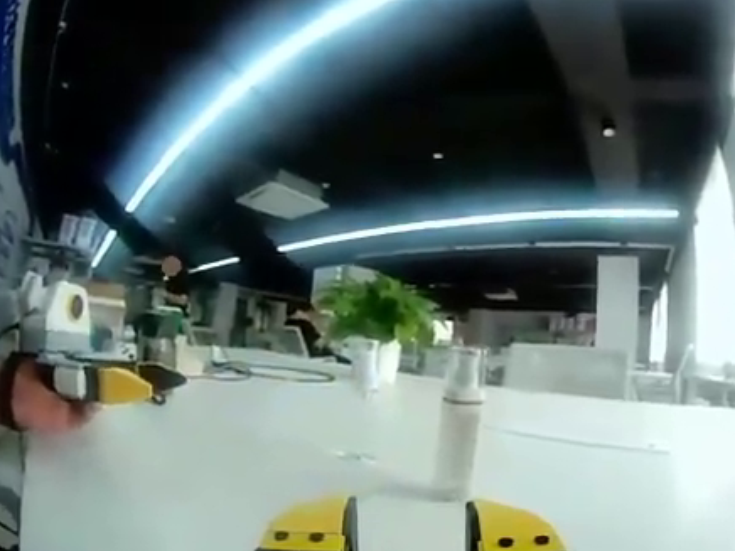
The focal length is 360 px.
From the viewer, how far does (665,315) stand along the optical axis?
12.683ft

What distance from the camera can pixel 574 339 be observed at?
4.66 meters

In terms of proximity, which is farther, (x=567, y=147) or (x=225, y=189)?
(x=225, y=189)

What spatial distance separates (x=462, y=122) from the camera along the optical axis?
109.44 inches

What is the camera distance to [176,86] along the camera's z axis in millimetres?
2479

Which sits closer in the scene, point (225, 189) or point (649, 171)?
point (649, 171)

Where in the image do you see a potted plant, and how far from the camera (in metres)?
(378, 322), 0.970 metres

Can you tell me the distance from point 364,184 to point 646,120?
2.91 m

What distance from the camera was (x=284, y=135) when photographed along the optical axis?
10.710 feet

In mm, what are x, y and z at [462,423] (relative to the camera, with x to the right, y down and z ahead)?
(71, 113, 249)

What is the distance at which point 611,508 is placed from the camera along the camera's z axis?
0.624 ft

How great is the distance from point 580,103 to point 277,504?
3.00 m

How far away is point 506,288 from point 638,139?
328.2cm

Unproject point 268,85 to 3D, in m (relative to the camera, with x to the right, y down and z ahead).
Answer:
(-0.868, -1.606, 2.617)

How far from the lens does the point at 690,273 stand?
2.89m

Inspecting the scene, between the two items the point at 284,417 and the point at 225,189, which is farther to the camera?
the point at 225,189

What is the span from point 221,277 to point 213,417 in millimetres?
5866

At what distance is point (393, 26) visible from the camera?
1.98 metres
